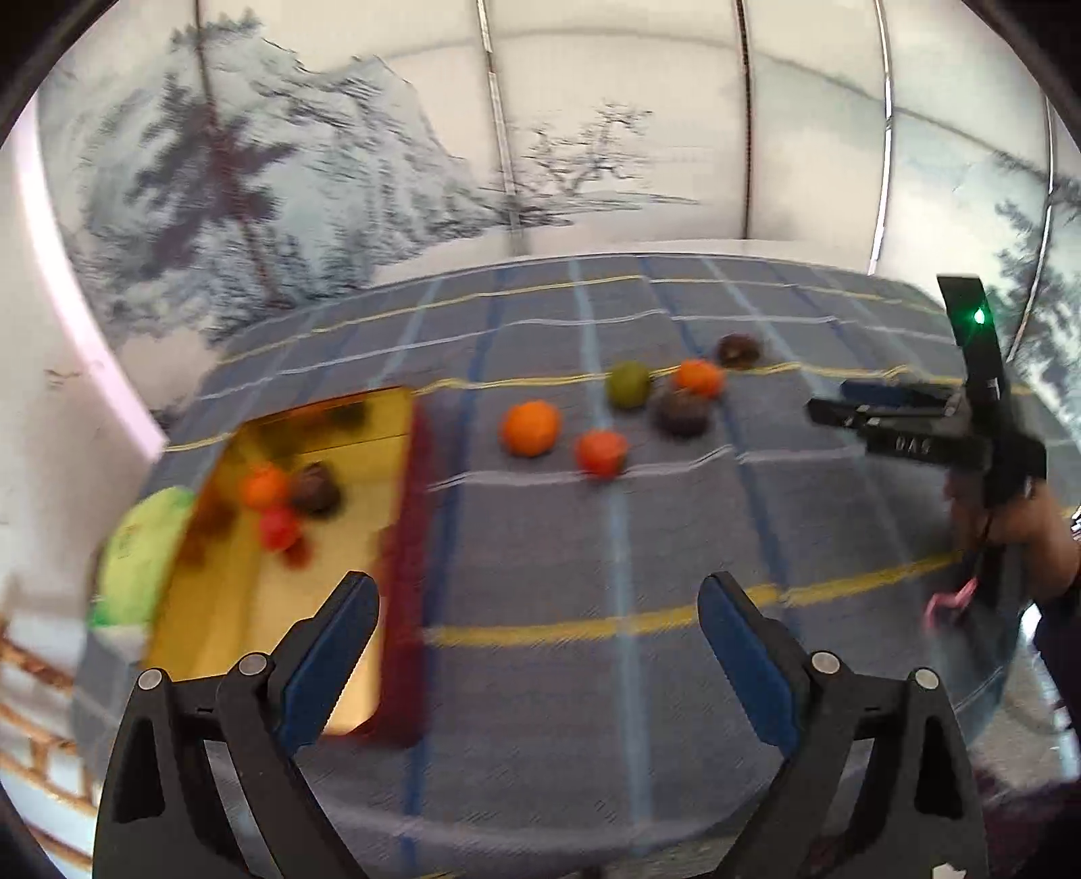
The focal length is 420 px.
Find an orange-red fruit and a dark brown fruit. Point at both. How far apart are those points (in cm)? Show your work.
Orange-red fruit: at (602, 449), depth ≈ 25.4 cm
Dark brown fruit: at (681, 413), depth ≈ 27.7 cm
Difference across the image ≈ 6.6 cm
Depth difference = 27.7 - 25.4 = 2.3 cm
Total distance = sqrt(difference across the image^2 + depth difference^2) = sqrt(6.6^2 + 2.3^2) = 7.0 cm
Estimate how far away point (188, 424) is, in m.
0.409
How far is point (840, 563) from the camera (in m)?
0.199
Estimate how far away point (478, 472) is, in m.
0.284
